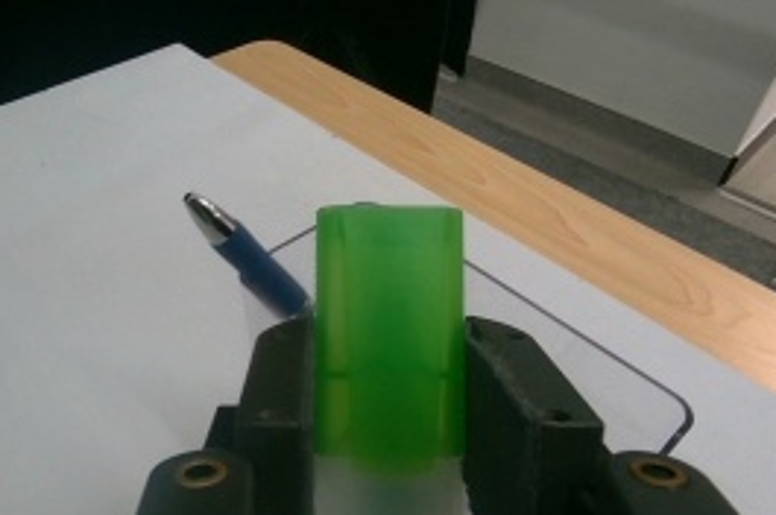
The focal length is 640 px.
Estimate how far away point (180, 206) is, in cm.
39.3
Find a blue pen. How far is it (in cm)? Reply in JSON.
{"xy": [267, 279], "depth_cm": 20.0}
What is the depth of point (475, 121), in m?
1.663
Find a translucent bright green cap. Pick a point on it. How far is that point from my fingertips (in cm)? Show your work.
Where the fingertips would meet: at (383, 372), depth ≈ 11.2 cm
Translucent bright green cap: at (388, 247), depth ≈ 9.0 cm
Forward = object depth − fingertip depth = 9.0 − 11.2 = -2.2 cm
Right of the fingertips ≈ -0.1 cm
Down from the fingertips ≈ -1.9 cm
Straight-line distance = √(forward² + right² + down²) = √((-2.2)² + (-0.1)² + (-1.9)²) = 2.9 cm
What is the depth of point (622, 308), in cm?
33.5
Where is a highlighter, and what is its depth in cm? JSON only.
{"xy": [388, 396], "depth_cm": 9.0}
